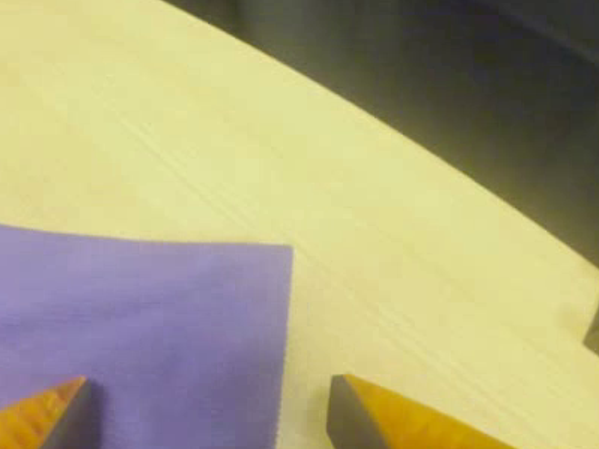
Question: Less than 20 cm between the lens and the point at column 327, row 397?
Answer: Yep

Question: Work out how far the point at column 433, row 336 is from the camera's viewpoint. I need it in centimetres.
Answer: Approximately 17.6 cm

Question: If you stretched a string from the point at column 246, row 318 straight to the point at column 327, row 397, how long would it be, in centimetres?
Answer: Approximately 4.3 cm

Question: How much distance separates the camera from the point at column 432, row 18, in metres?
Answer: Approximately 0.431 m

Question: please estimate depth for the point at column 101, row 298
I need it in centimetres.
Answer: Approximately 16.0 cm

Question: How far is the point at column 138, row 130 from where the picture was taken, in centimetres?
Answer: Approximately 22.1 cm

